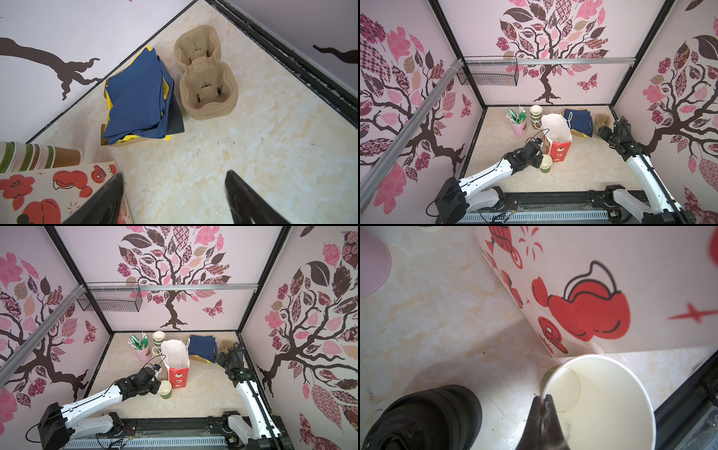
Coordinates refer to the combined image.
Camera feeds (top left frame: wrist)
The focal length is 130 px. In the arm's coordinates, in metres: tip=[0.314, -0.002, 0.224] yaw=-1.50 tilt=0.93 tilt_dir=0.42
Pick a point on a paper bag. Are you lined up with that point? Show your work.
Paper bag: pixel (48, 193)
Where the gripper would land, going straight down: (212, 166)
Offset right in the picture ≈ -0.245 m
Offset up in the picture ≈ -0.036 m
Picture right, in the arm's axes = (cos(yaw), sin(yaw)) = (cos(-1.50), sin(-1.50)) = (0.071, -0.997)
Picture up, in the arm's axes = (-sin(yaw), cos(yaw)) = (0.997, 0.071)
Move = offset right × picture right + offset up × picture up = -0.245 × (0.071, -0.997) + (-0.036) × (0.997, 0.071) = (-0.053, 0.242) m
New position = tip + move = (0.314, -0.002) + (-0.053, 0.242) = (0.261, 0.240) m
Distance to move = √((-0.053)² + 0.242²) = 0.248 m
Lined up (within 0.02 m)? 0.248 ≥ 0.02, so no
